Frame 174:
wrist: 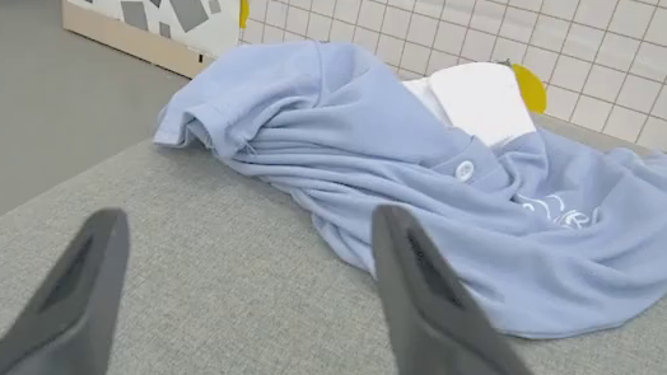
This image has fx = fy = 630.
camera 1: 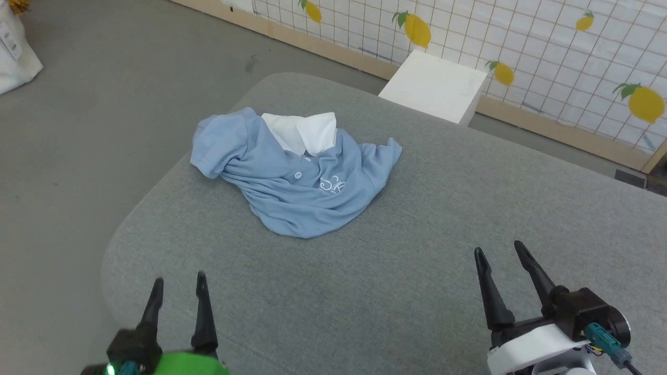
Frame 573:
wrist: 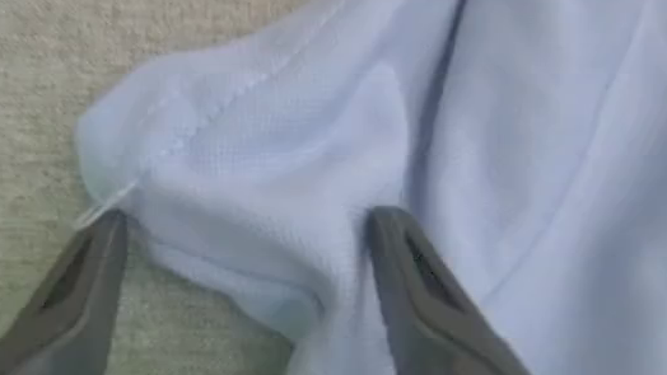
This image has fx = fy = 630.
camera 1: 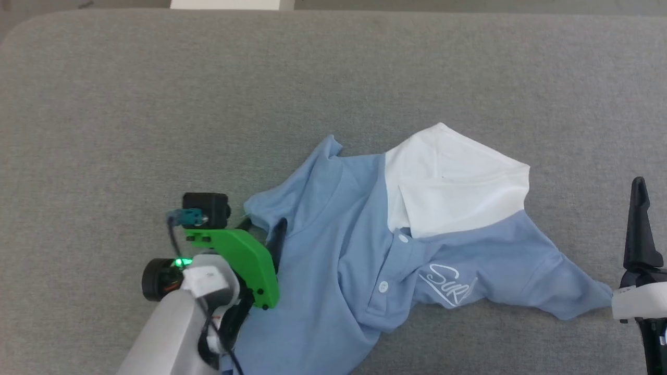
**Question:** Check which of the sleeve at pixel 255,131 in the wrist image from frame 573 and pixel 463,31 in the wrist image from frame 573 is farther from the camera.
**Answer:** Pixel 463,31 in the wrist image from frame 573 is more distant.

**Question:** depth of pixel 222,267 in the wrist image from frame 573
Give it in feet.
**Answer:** Close to 0.4 ft.

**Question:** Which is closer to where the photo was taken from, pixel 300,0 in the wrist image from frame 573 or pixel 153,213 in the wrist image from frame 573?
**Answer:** Looks like pixel 153,213 in the wrist image from frame 573.

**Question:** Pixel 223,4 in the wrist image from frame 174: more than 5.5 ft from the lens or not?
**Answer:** no

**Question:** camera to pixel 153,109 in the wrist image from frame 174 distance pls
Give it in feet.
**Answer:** That's 4.1 ft.

